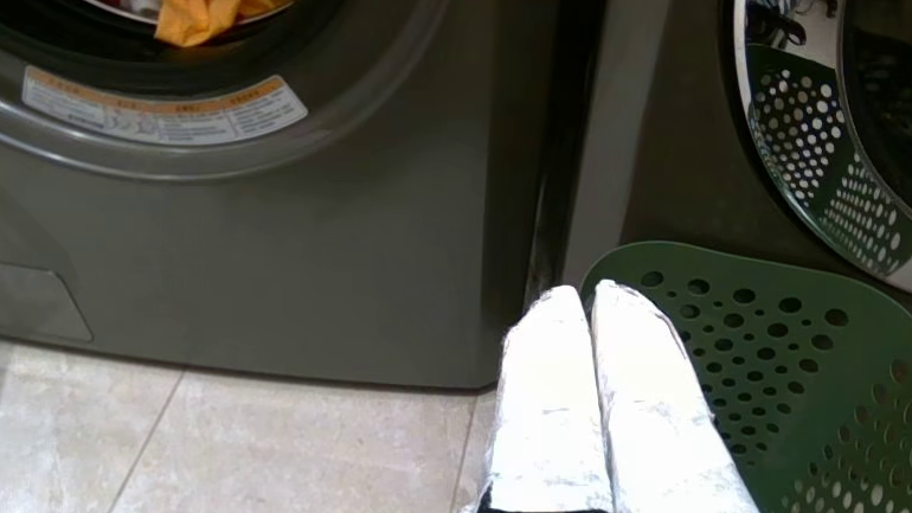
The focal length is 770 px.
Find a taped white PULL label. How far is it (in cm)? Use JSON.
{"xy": [241, 115], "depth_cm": 63.3}
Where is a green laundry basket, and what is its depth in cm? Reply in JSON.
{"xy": [840, 415], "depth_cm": 67.5}
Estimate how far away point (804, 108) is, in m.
0.515
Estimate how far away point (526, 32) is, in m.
0.552
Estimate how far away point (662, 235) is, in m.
0.634
